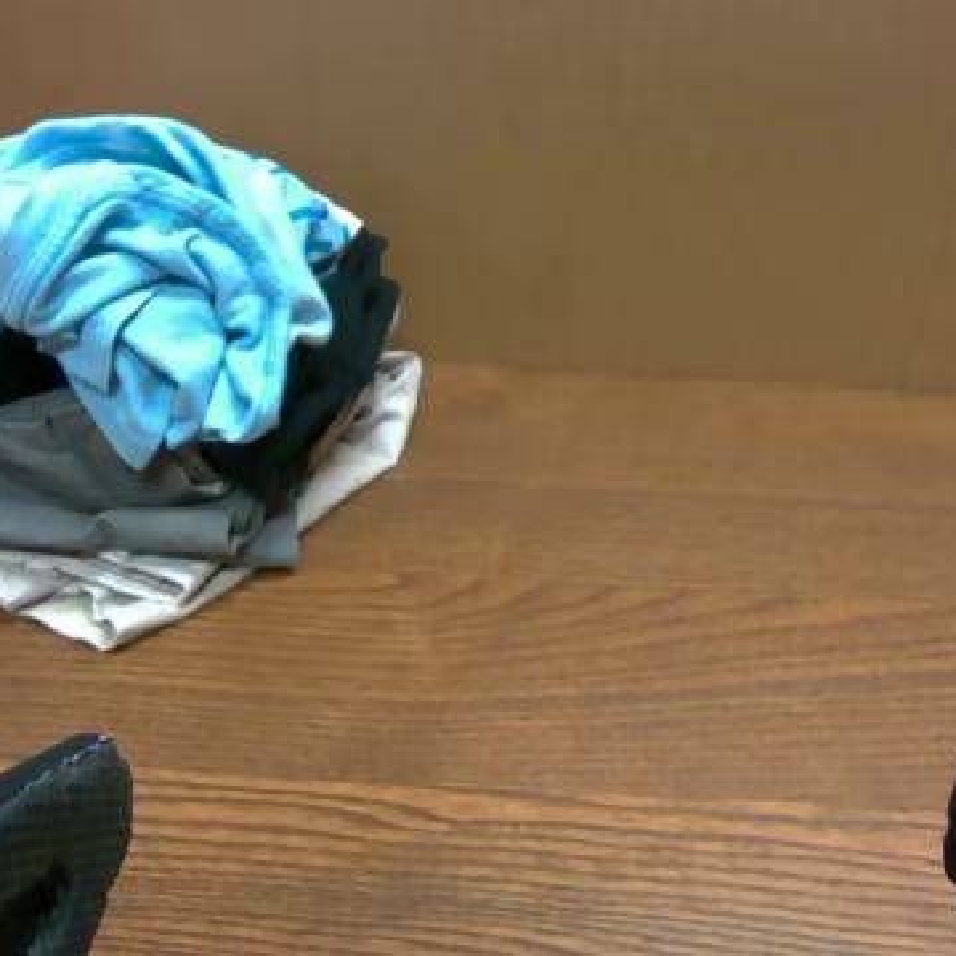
Along the approach axis, how far is the blue cloth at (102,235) ahead of the jaws, in centimetres? Number only. 25.9
What is the Euclidean distance from the gripper fingertips to the black garment at (333,370), in centimetres? Number only. 33.6
how far left right up down to get on the blue cloth
Measure in centimetres. Number only. Count left and down as positive. [+16.6, -1.3]
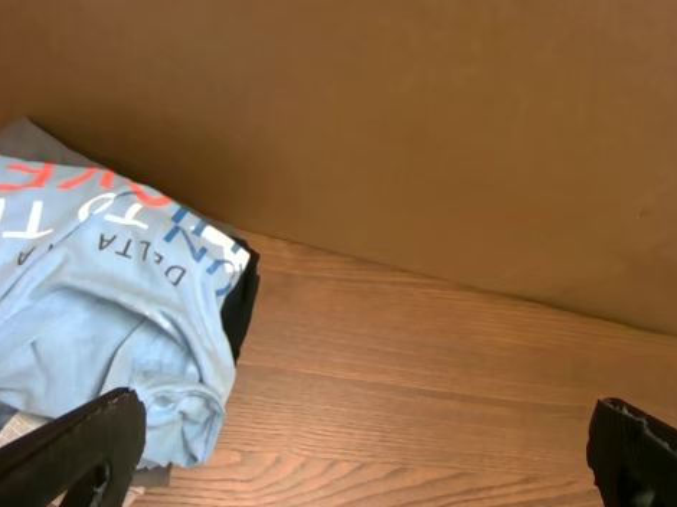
Along the approach axis, how far is the blue cloth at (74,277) ahead of the jaws, in centimetres? Number only. 19.9
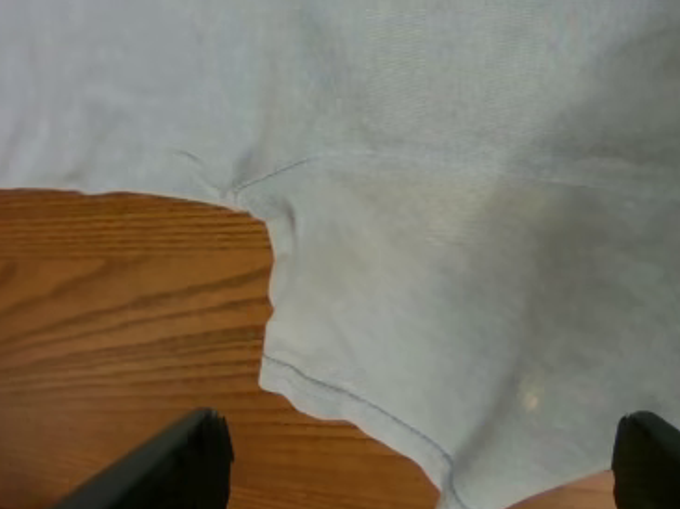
Along the approach axis, how far is the cloth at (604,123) ahead of the jaws, in centimetres? Number only. 8.3
